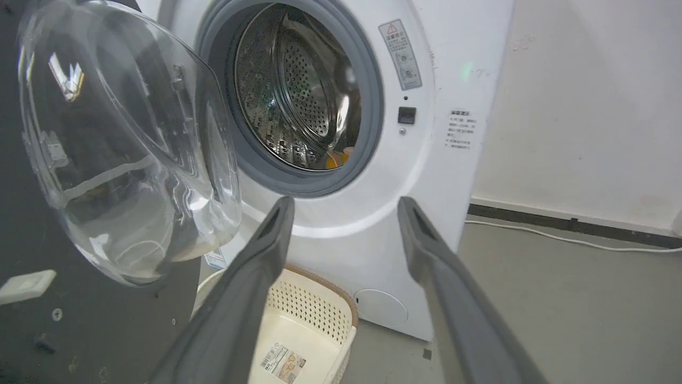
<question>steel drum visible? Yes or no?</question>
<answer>Yes</answer>
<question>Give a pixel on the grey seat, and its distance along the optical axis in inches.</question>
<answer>Not found</answer>
